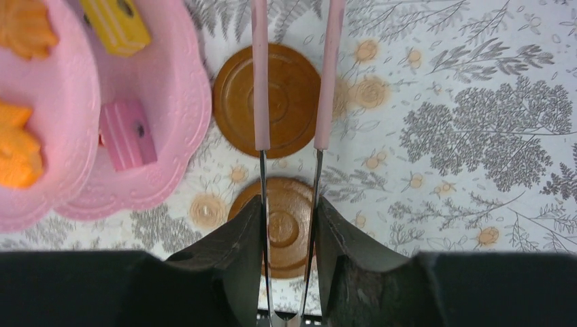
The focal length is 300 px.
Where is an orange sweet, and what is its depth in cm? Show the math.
Location: (20, 159)
Endpoints: (21, 129), (21, 187)
Size in pixels = 187 − 129 = 58 px
Physical size ≈ 4.0 cm
Distance = focal length × physical size ÷ size in pixels = 300 × 4.0 ÷ 58 = 20.7 cm
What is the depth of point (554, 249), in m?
0.290
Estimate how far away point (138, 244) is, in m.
0.329
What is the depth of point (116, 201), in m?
0.308
